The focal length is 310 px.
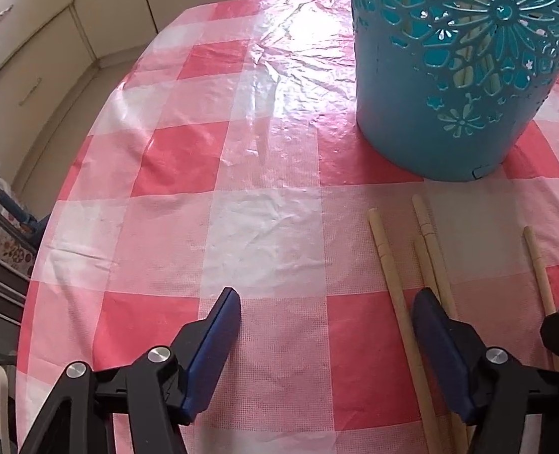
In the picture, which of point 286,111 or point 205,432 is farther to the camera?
point 286,111

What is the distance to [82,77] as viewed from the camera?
1.059m

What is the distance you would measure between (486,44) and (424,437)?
0.145 m

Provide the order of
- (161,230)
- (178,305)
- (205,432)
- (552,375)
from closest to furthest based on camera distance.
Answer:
(552,375) < (205,432) < (178,305) < (161,230)

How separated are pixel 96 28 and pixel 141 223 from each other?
1.367 metres

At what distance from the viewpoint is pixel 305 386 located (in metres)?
0.108

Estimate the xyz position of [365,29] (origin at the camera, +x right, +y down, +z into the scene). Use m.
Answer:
(0.033, -0.083, 0.108)

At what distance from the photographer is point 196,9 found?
0.973 ft

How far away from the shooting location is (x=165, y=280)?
13.9 cm

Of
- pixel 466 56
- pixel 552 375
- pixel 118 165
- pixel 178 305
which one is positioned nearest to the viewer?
pixel 552 375

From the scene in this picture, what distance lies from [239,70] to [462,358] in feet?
0.757

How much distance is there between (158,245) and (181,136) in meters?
0.076

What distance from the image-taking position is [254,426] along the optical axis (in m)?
0.102

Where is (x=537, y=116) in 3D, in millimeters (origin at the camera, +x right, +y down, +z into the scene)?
(190, -83, 161)

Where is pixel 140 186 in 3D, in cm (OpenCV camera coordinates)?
(-8.3, -2.3, 17.0)

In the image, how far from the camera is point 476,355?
0.069m

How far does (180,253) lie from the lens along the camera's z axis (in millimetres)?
145

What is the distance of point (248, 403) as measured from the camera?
107 millimetres

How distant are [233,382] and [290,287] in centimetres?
4.8

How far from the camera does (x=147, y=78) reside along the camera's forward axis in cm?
22.9

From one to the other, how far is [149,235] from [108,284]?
3.4 centimetres

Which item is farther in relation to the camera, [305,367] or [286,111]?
[286,111]
